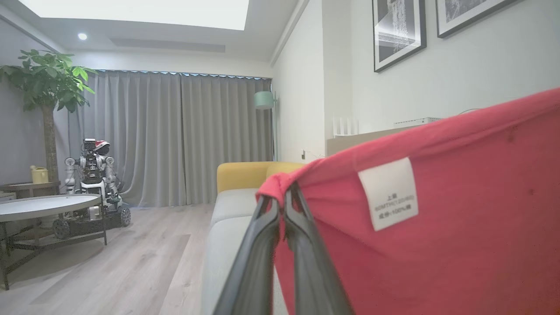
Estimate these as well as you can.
- depth from camera for the spot at (126, 47)
- That's 3.03 meters.
- Depth of the spot at (234, 130) from the viewer?
- Roughly 3.59 meters from the viewpoint.
- how far away is the spot at (243, 132) from the camera in this shot
- It's about 3.62 meters away.
- I'd like to know the distance between the spot at (126, 47) and the spot at (234, 130).
- ~1.96 meters
- How far does the camera sit from the spot at (392, 120)?
- Roughly 1.45 meters from the viewpoint.
- Of the spot at (95, 82) and the spot at (48, 134), which one is farther from the camera?
- The spot at (95, 82) is the farther one.
